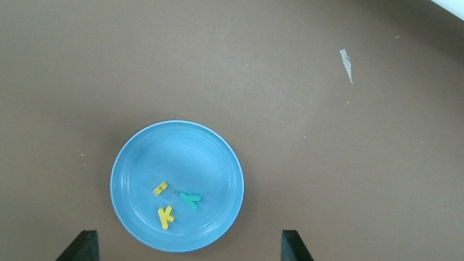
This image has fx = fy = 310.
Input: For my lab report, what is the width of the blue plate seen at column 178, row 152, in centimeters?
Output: ~19.6 cm
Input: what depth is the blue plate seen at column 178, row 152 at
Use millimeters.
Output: ~473 mm
